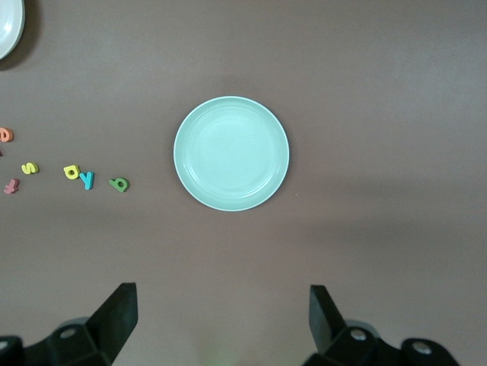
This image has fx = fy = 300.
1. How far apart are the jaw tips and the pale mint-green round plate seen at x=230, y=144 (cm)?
37.9
